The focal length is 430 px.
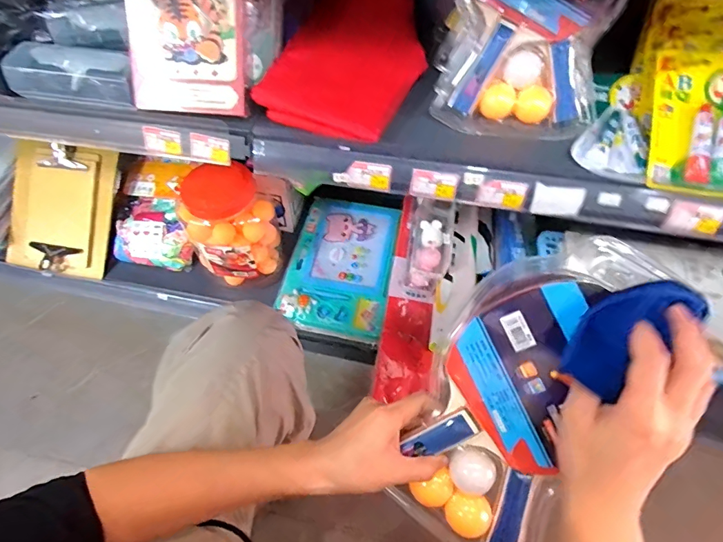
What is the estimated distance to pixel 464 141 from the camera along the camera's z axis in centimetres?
53.9

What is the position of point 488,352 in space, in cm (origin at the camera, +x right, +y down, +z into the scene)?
(10.6, 6.9, 37.3)

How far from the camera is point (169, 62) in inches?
19.54

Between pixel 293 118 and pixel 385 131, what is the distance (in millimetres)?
120

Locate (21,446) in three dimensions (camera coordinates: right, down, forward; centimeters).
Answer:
(-72.0, 37.2, 88.7)

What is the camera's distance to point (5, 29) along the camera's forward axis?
54.5cm

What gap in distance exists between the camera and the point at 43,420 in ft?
2.945

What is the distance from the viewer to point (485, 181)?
50.4 cm

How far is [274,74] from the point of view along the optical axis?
526 millimetres

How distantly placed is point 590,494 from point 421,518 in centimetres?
19.6

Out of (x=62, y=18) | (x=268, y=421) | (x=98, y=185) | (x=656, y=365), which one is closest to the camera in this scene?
(x=656, y=365)

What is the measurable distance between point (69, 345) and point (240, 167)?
708mm

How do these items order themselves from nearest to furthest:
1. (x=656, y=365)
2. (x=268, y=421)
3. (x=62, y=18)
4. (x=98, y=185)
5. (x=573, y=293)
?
1. (x=656, y=365)
2. (x=573, y=293)
3. (x=268, y=421)
4. (x=62, y=18)
5. (x=98, y=185)

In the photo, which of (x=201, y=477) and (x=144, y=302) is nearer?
(x=201, y=477)

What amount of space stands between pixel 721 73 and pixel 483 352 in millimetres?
430

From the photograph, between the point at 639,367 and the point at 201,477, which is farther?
the point at 201,477

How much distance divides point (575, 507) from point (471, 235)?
54.5 cm

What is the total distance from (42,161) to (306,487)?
0.853 metres

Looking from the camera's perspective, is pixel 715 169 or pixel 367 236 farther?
pixel 367 236

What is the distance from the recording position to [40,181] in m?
0.867

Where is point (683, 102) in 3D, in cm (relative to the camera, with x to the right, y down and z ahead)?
(35.5, -18.6, 49.8)

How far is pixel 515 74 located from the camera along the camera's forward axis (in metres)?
0.497

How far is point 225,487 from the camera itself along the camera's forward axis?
37.1cm
